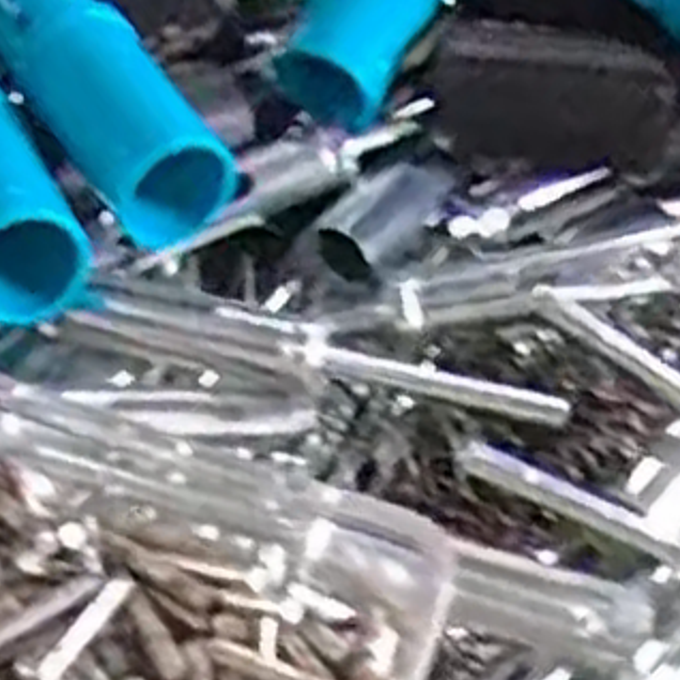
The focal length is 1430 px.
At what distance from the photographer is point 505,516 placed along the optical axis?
338mm

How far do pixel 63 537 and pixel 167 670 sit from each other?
3.4 cm

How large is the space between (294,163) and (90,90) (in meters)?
0.068

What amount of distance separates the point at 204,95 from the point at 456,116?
69 millimetres

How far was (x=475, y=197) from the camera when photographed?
39.9 cm

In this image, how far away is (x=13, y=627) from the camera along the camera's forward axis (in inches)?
10.80

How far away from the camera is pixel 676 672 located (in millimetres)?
313

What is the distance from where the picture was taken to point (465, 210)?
0.397 m

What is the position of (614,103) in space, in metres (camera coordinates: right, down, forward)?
(0.074, -0.064, 0.405)

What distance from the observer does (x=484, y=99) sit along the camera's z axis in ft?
1.293

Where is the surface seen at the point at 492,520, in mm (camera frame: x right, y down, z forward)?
(36, 42, 336)

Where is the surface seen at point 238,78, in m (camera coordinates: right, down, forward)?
(-0.029, -0.073, 0.409)

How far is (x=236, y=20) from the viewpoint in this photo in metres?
0.414

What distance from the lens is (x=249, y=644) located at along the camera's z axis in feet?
0.902

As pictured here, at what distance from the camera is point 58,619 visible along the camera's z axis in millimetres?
275
